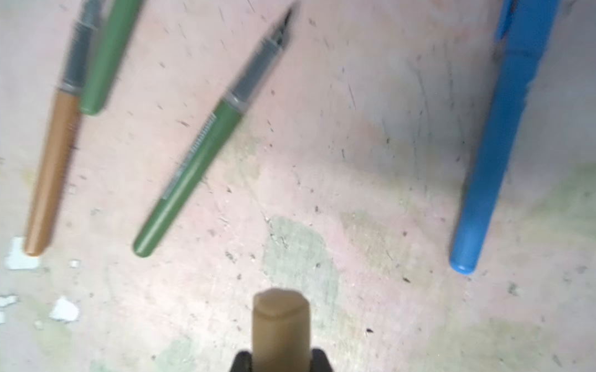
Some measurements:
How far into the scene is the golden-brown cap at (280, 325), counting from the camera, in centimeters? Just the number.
8.6
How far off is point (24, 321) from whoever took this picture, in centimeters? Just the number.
19.2
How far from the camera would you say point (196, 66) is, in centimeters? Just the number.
15.8
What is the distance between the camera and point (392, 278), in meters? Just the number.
0.164
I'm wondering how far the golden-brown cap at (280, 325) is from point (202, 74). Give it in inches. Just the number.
4.4
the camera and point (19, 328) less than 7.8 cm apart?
no
